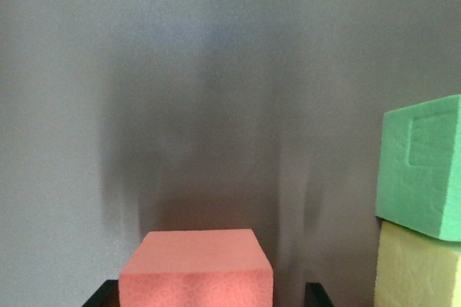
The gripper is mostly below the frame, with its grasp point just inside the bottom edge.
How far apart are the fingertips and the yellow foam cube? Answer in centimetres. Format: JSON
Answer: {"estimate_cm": 10.4}
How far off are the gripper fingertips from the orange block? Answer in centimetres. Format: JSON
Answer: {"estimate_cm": 5.2}
